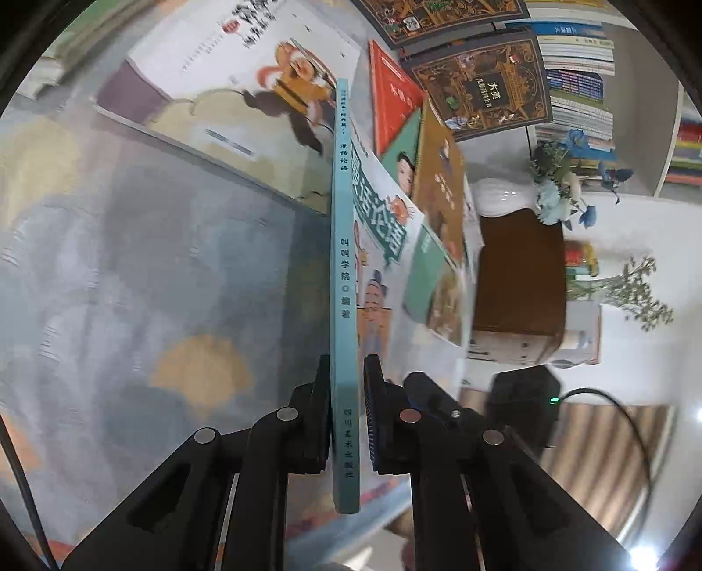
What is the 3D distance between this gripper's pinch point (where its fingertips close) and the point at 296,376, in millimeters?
57

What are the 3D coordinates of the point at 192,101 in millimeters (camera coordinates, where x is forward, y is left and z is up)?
(96, 81, 100)

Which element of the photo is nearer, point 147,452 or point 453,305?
point 147,452

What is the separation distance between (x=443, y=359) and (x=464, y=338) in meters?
0.149

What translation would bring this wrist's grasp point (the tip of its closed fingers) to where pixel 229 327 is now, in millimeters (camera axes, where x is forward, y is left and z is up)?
(2, 63, 17)

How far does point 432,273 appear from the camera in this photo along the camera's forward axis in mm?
312

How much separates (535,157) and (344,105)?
516mm

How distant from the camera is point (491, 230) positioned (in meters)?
0.623

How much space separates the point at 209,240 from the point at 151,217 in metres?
0.033

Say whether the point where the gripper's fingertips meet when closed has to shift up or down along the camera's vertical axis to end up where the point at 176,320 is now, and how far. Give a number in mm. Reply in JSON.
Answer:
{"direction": "up", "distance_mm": 22}

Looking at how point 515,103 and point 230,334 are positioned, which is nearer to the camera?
point 230,334

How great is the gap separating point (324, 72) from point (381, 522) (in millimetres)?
552

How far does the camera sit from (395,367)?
27.6 cm

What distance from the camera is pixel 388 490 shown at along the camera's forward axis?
29.8 cm

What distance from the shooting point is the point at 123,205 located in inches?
3.28

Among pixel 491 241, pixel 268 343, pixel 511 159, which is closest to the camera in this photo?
pixel 268 343

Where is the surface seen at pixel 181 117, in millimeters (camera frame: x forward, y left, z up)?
(94, 84, 88)

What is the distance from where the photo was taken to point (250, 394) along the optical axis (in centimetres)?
14.3

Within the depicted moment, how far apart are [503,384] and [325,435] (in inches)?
8.86

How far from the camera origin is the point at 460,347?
480mm

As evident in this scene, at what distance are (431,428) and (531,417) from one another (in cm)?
16.7

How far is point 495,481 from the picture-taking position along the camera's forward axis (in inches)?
1.82

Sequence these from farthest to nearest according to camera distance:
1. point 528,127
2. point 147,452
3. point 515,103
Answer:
point 528,127
point 515,103
point 147,452

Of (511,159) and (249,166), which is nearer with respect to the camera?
(249,166)

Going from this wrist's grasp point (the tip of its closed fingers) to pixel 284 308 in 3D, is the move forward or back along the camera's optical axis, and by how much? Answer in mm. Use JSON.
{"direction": "forward", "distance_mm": 32}

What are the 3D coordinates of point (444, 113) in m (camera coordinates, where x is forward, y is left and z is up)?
(0.369, -0.166, 0.310)

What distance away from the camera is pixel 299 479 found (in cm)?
17.3
